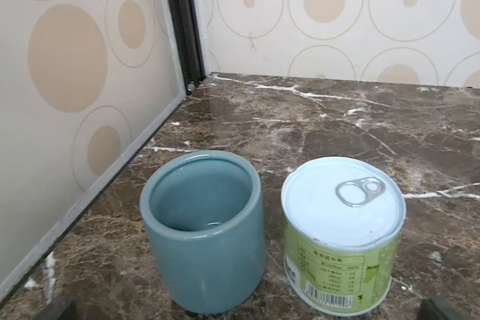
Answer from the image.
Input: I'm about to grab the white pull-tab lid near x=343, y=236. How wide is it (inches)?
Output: Roughly 2.9 in.
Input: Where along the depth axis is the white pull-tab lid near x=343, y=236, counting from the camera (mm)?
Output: Roughly 191 mm.
